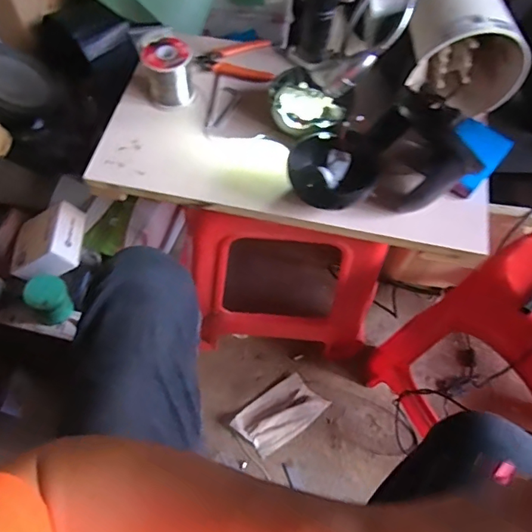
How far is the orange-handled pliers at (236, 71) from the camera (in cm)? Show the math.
Edges: (201, 55), (268, 47)
Physical size across the line of sight ≈ 9.9 cm
Size in the image = √((268 − 201)² + (55 − 47)²) = 67 px
Focal length ≈ 470 px
Depth = focal length × physical size ÷ size in the image = 470 × 9.9 ÷ 67 = 69.4 cm
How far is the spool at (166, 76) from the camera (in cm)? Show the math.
Edges: (166, 36), (166, 107)
Physical size across the line of sight ≈ 9.5 cm
Size in the image = 107 − 36 = 71 px
Depth = focal length × physical size ÷ size in the image = 470 × 9.5 ÷ 71 = 62.9 cm
